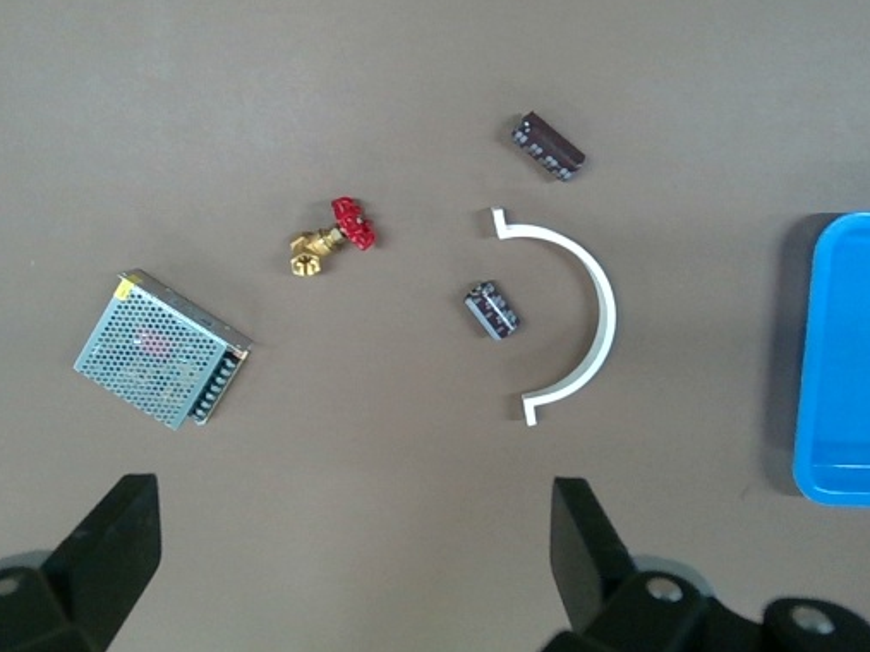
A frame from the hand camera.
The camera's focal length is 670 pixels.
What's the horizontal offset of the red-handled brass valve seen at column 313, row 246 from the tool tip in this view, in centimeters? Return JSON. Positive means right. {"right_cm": -6.3}
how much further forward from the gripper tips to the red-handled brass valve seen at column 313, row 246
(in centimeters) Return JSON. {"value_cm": 41.7}
